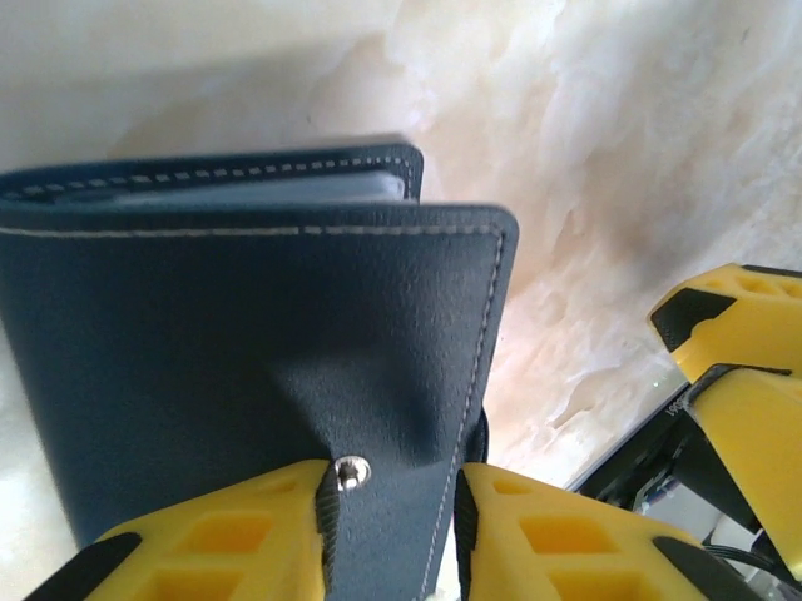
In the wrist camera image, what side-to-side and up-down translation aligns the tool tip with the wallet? left: 2.5cm, then up: 3.9cm
